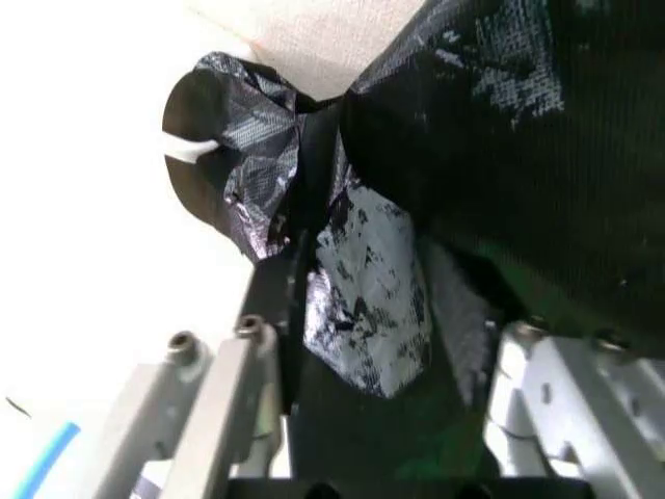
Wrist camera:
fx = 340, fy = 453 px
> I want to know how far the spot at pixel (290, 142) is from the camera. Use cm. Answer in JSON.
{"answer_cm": 11.7}
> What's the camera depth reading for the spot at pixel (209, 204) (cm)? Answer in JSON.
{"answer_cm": 13.0}
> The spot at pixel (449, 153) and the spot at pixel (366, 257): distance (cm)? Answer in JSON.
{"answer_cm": 4.1}
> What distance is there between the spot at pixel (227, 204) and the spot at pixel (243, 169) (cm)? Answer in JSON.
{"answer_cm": 1.1}
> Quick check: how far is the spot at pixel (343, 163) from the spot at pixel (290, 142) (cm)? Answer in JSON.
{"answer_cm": 2.0}
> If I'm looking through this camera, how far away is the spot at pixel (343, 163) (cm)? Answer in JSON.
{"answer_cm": 12.2}
